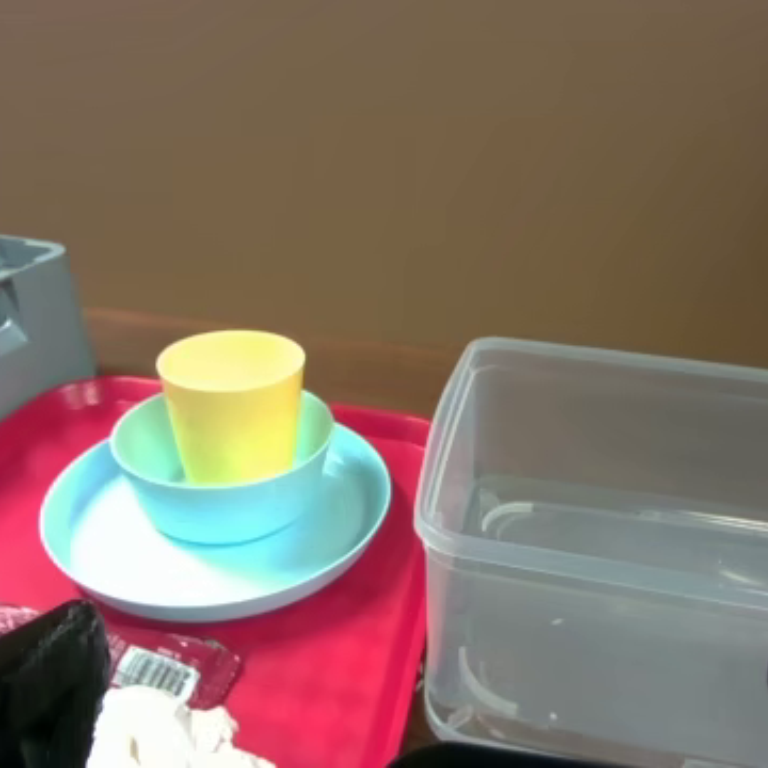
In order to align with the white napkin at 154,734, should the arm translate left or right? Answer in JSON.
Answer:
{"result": "left"}
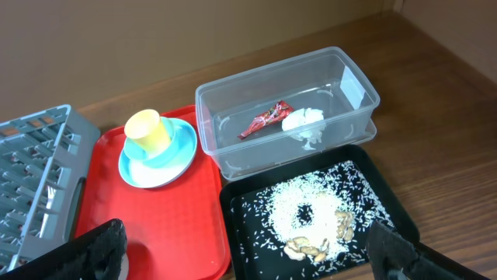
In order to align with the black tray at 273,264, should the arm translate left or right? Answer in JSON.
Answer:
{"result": "right"}
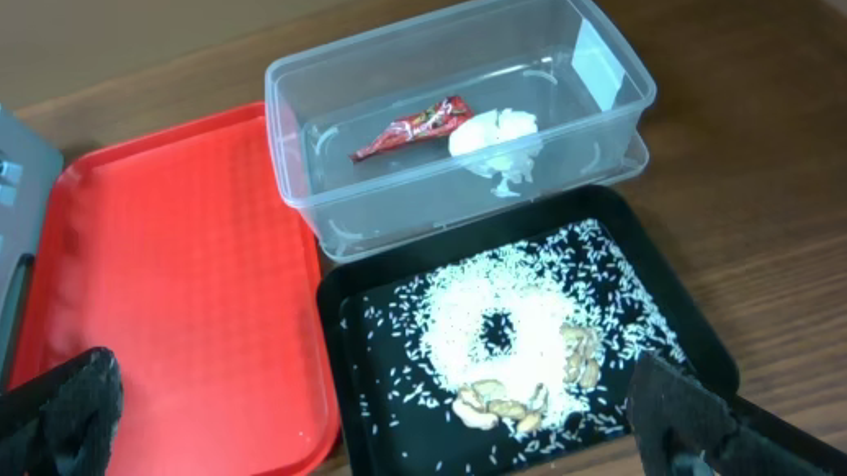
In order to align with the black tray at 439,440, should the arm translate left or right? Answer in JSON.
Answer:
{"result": "right"}
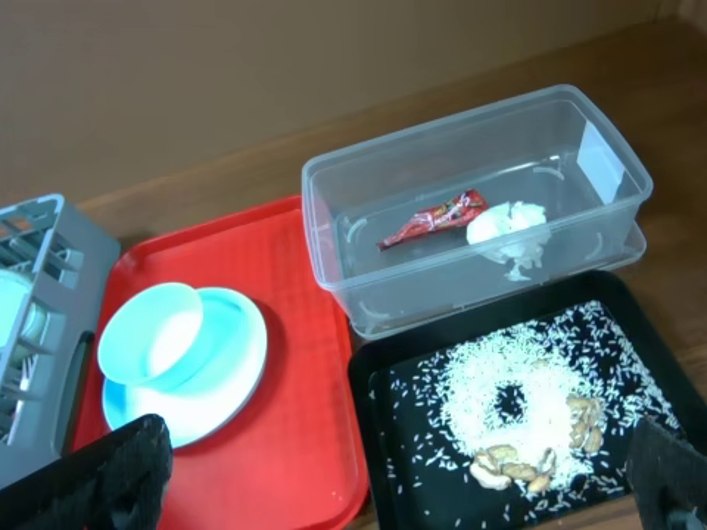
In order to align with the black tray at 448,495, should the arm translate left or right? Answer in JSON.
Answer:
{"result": "right"}
